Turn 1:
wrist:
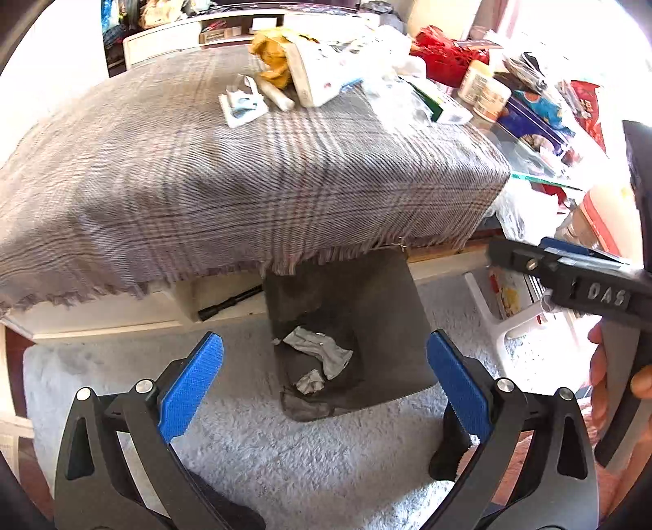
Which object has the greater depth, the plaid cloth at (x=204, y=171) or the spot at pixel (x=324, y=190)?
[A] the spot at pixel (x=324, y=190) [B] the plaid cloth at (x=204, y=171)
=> A
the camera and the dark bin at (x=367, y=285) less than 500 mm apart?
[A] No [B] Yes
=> B
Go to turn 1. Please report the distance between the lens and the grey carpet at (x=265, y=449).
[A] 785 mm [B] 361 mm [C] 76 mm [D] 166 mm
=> B
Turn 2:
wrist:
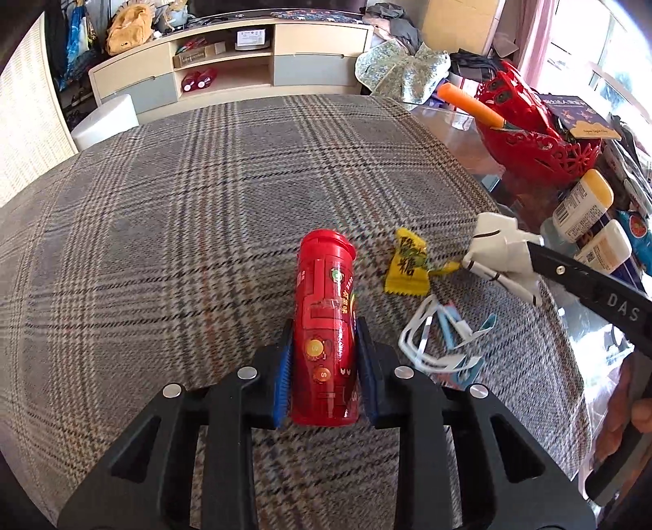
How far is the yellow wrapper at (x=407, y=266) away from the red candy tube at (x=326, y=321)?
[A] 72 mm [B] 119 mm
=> A
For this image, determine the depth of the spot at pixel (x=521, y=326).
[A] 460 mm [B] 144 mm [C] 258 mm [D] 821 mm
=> B
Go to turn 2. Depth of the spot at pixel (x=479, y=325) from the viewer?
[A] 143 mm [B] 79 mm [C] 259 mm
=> A
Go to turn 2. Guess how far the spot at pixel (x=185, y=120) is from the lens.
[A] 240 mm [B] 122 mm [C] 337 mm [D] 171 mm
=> A
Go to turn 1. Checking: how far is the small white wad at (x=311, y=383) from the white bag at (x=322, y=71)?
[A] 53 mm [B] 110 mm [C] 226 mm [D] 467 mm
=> D
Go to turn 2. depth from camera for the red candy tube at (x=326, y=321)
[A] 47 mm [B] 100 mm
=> B
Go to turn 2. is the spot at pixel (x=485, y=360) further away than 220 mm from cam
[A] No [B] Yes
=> A
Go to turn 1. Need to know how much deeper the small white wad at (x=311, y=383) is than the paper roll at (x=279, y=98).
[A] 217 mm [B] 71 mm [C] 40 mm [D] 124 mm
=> A
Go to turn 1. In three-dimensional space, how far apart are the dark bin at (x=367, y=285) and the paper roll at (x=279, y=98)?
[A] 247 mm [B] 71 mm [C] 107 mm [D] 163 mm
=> A
